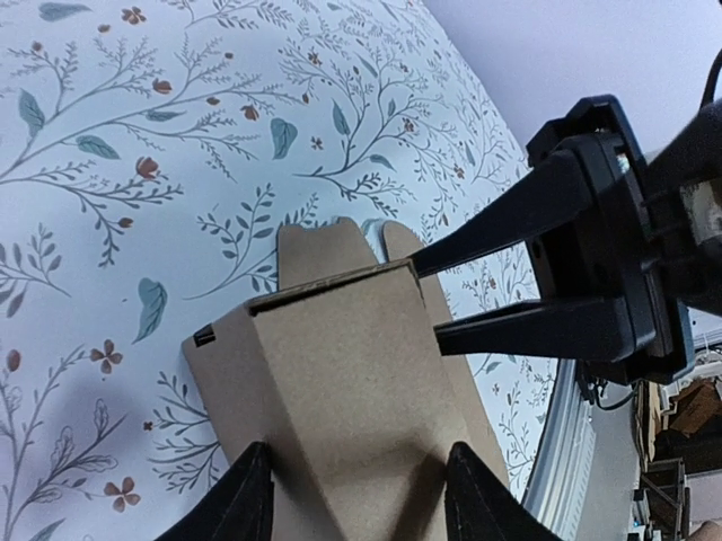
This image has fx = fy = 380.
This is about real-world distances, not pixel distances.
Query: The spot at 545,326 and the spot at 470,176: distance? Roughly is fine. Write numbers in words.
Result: thirty-one centimetres
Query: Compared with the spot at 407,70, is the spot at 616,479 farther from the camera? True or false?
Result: true
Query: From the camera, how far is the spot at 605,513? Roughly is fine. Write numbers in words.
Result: forty-three centimetres
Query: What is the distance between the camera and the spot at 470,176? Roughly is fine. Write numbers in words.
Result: thirty-nine centimetres
